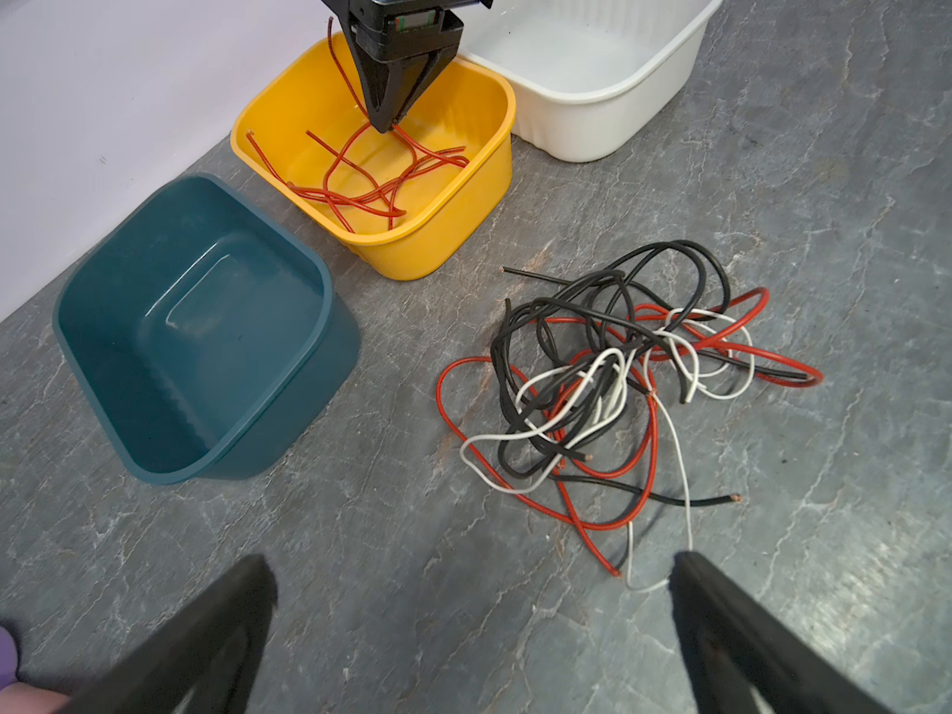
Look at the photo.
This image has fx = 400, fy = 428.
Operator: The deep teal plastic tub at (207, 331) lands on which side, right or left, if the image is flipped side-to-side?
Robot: right
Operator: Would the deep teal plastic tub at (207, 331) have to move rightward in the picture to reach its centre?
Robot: yes
